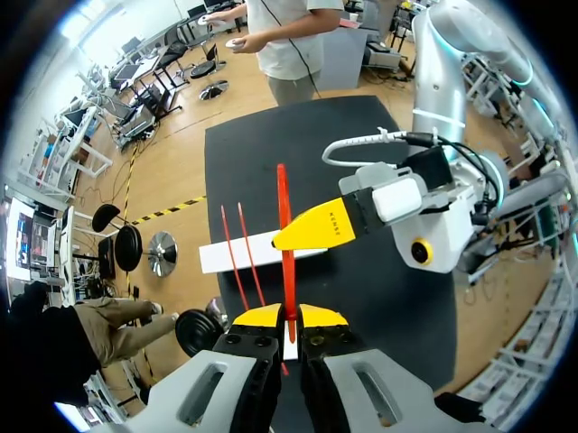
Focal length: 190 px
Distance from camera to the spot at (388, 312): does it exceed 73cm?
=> No.
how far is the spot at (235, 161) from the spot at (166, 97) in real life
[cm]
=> 245.0cm.
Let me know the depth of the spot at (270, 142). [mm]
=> 568mm.
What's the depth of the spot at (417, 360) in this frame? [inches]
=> 15.0in.
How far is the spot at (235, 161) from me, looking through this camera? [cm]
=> 56.2cm.
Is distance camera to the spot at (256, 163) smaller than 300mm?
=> No.
